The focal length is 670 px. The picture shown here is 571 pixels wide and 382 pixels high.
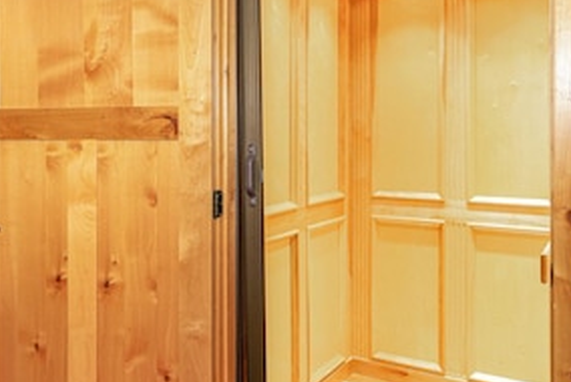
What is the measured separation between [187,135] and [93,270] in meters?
0.58

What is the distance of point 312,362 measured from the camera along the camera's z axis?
344 centimetres

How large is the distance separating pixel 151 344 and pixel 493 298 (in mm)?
2064

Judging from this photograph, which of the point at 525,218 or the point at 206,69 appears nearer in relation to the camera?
the point at 206,69

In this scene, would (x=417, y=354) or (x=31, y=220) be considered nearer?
(x=31, y=220)

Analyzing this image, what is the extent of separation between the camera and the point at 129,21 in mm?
2154

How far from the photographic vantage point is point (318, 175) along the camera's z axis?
138 inches

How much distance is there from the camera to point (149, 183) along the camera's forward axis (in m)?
2.18

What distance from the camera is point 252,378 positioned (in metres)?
2.42

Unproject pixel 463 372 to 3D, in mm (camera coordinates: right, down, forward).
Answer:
(872, 924, 3713)

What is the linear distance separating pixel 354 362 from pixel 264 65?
186 cm

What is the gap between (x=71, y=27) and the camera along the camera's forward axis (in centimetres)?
220

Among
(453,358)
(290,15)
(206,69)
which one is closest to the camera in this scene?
(206,69)

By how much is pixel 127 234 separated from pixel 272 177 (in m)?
0.97

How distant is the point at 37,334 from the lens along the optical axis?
7.56 ft

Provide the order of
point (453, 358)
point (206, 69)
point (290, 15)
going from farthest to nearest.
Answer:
point (453, 358) > point (290, 15) > point (206, 69)

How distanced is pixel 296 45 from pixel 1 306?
5.87 feet

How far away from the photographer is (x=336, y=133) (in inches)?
147

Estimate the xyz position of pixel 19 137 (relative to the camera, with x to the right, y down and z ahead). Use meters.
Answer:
(-0.96, -0.19, 2.27)

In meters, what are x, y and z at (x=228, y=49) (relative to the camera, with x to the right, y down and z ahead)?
(-0.20, -0.47, 2.20)

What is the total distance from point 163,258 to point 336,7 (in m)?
2.06

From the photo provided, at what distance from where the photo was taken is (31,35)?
7.36 ft

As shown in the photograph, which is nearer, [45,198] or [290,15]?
[45,198]
